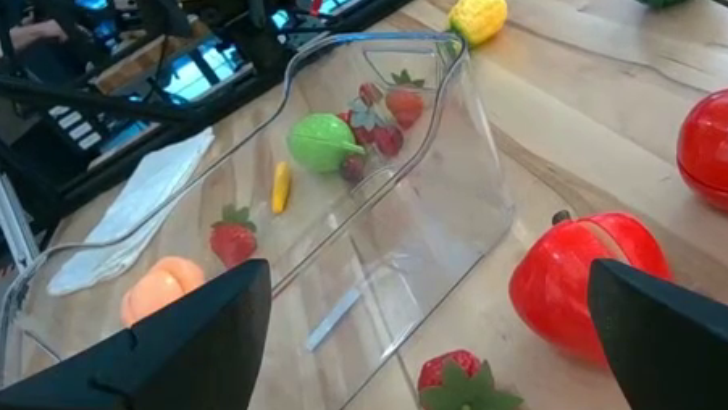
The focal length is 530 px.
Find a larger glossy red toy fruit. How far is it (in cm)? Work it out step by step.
Pixel: (607, 234)
Endpoints: (544, 338), (633, 218)
Size in the image = sqrt((633 - 544)**2 + (338 - 218)**2) = 149 px
Actual size ~ 5.9 cm
Distance = focal length * actual size / size in the image = 530 * 5.9 / 149 = 21.0 cm
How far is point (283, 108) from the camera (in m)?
0.613
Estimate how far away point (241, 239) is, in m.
0.399
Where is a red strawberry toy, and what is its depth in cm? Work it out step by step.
Pixel: (233, 241)
Endpoints: (210, 236), (254, 236)
Size in the image = 254 - 210 = 44 px
Actual size ~ 3.2 cm
Distance = focal length * actual size / size in the image = 530 * 3.2 / 44 = 38.5 cm
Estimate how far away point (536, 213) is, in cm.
29.8
